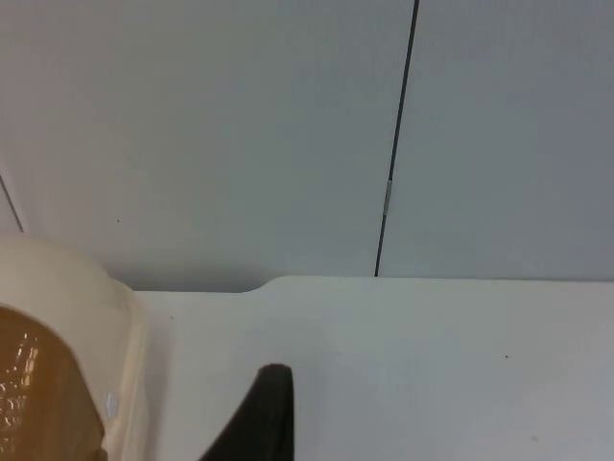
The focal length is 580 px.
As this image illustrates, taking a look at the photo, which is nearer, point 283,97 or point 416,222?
point 283,97

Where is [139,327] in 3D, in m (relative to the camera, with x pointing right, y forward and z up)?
(-0.134, 0.472, -0.065)

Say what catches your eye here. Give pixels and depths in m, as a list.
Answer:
- box (86, 317): 0.393 m

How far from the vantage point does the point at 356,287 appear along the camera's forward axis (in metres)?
0.696

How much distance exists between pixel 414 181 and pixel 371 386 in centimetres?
21.3

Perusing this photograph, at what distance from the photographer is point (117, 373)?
0.419 meters

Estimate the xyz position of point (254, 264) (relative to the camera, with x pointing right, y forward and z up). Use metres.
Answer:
(-0.061, 0.696, -0.021)

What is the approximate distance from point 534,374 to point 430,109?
0.294 metres

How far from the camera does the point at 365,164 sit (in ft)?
1.918

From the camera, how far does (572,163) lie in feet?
1.908

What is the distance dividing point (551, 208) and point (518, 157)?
87 millimetres

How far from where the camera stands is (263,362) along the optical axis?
24.12 inches

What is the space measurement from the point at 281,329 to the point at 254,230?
0.114m

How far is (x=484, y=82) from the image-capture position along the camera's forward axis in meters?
0.517

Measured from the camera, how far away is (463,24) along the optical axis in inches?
18.87

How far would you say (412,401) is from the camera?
58.0 centimetres

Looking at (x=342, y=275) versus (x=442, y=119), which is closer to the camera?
(x=442, y=119)
